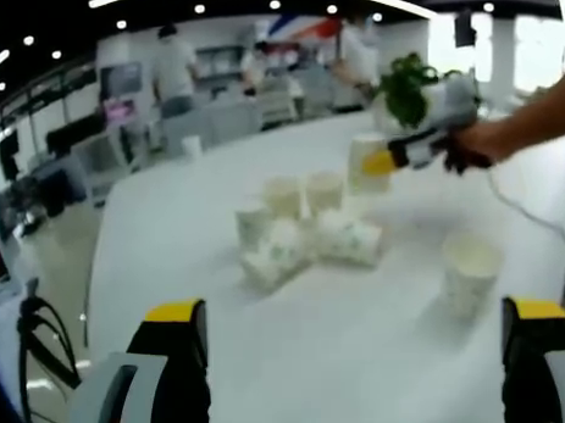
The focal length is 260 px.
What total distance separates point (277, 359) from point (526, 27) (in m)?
5.631

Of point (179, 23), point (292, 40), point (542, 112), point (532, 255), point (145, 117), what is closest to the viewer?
point (542, 112)

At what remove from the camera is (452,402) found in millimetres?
158

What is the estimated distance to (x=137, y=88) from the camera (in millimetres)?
2409

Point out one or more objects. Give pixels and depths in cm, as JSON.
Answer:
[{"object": "paper cup", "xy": [359, 179], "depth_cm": 36.8}, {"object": "white table", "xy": [175, 221], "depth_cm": 56.3}, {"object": "potted plant", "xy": [406, 87], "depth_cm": 70.6}]

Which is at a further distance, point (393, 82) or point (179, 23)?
point (179, 23)

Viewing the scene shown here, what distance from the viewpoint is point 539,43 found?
202.0cm

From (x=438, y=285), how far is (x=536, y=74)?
16.946 feet

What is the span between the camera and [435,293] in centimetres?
28.2

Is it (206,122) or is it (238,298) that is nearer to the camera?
(238,298)

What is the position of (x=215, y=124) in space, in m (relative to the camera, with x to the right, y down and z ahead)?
(-0.320, -0.379, 1.114)

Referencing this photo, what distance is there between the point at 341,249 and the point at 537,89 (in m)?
4.555

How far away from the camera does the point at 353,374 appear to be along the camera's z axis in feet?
0.728

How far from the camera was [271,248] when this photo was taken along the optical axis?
13.43 inches

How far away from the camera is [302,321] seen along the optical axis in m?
0.298

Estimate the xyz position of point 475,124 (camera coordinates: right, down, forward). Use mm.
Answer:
(259, -119, 270)

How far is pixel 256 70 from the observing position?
3.560 m

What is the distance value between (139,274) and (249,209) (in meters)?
0.249
